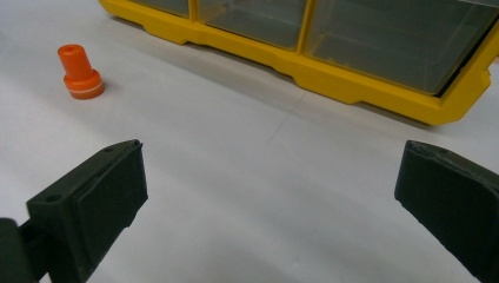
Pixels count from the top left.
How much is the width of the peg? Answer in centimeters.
2.4
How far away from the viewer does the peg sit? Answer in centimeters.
19.5
